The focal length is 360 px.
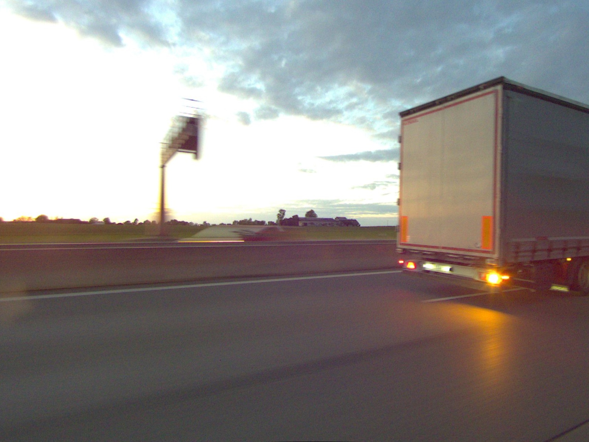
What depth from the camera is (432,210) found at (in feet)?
17.7

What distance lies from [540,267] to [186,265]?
7.79 m

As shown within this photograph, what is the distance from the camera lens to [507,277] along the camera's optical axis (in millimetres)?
6330

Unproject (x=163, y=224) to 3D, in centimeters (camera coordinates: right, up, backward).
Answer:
(-1018, -29, -2909)

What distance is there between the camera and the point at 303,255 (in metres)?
10.7

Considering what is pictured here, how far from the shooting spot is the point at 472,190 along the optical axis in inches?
226

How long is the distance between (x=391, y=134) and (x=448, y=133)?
1074mm

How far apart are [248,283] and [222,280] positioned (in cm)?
74

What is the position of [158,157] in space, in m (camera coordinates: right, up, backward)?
(-10.73, 4.84, -29.37)

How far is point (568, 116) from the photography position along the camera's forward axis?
7102mm

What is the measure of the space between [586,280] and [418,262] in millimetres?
4879

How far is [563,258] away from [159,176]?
27412 millimetres

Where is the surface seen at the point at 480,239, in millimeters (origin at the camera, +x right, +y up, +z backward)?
(3139, -303, -5916)

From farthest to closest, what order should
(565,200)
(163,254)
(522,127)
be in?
(163,254) > (565,200) > (522,127)

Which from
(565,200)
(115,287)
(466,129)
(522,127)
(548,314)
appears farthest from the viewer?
(115,287)

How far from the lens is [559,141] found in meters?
6.98

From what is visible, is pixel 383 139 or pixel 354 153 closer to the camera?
pixel 383 139

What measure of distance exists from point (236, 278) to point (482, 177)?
6.23m

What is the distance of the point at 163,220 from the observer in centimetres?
2910

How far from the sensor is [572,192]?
7223 mm

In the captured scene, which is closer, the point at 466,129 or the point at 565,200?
the point at 466,129

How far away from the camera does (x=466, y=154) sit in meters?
5.67

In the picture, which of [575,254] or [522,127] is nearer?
[522,127]
